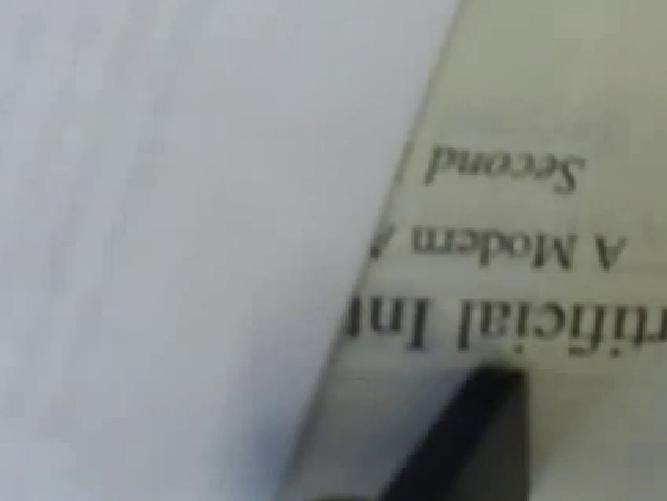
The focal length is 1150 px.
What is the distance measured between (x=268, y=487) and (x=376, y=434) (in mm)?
15

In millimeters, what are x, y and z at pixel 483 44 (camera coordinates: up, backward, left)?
(24, -135, -18)

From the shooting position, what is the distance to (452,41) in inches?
5.29

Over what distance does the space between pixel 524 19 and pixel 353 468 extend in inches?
2.39

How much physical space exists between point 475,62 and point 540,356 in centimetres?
3.9

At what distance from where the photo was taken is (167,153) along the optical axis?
13.7 centimetres

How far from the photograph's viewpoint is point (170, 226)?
5.48 inches

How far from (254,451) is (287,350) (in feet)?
0.046

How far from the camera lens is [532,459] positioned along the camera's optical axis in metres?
0.152

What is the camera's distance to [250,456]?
14.9 centimetres

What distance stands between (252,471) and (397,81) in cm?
5.2

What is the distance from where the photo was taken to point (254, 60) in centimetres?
13.4

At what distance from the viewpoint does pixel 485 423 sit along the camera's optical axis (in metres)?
0.133

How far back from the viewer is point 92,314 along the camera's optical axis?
0.466 ft

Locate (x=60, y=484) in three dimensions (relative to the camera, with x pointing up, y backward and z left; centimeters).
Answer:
(-2.8, -14.9, 3.2)

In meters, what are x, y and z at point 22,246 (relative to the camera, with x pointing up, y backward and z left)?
(0.000, -0.139, 0.033)

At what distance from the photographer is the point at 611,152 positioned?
140mm

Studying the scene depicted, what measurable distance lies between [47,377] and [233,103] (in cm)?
3.9
